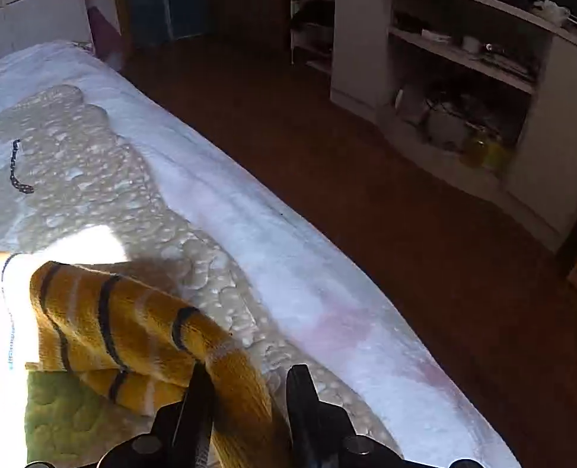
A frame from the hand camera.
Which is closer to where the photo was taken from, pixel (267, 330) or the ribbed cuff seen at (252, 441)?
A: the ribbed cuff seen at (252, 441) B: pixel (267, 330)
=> A
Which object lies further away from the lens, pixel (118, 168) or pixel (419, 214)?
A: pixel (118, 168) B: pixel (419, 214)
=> B
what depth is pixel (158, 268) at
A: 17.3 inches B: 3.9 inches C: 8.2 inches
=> C
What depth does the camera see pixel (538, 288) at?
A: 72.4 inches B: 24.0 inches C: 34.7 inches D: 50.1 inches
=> C
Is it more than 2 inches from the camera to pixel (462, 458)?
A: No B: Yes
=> B
